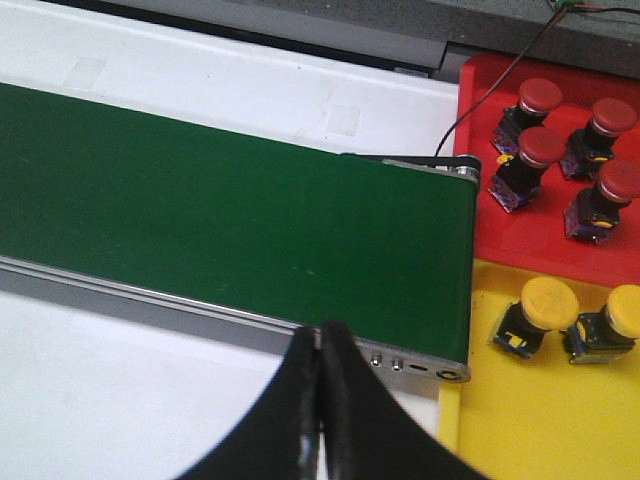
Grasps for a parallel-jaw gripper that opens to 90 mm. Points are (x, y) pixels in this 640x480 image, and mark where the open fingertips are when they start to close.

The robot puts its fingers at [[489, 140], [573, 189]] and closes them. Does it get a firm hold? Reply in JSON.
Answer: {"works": true}

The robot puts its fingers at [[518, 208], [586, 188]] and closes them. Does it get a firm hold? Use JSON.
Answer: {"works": false, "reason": "misses"}

